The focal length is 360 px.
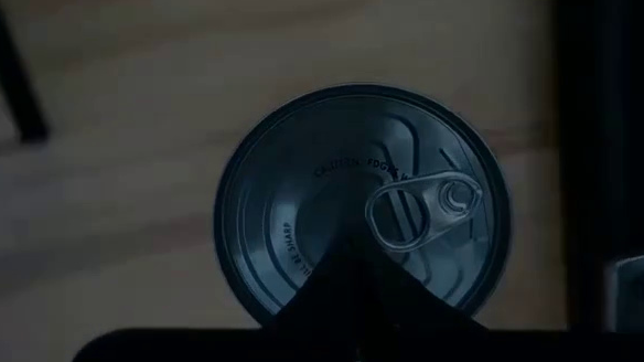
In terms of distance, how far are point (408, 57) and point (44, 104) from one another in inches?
5.08

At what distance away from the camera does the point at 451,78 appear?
0.117 metres

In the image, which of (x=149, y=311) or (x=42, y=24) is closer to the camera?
(x=42, y=24)

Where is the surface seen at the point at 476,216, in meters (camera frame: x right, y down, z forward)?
(0.051, 0.012, 0.118)

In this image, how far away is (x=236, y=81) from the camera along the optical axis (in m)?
0.121

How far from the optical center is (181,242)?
13.7 cm

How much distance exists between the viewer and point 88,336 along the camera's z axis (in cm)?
15.0

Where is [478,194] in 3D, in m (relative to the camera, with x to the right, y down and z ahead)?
(0.051, 0.005, 0.117)

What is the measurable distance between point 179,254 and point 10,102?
0.082 metres

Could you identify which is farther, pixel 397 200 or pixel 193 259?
pixel 193 259

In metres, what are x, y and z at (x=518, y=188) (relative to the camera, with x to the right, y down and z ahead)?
(0.068, 0.003, 0.124)

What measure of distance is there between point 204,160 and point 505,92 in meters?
0.105

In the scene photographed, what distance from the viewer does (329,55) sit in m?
0.118

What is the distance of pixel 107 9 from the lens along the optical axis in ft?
0.384

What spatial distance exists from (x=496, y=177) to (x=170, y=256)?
4.86 inches

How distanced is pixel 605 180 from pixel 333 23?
100 mm

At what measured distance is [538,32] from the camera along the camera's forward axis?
0.369 ft

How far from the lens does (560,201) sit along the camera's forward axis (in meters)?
0.125

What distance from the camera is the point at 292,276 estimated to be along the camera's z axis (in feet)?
0.391

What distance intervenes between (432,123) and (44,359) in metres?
0.192

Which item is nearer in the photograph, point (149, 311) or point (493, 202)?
point (493, 202)
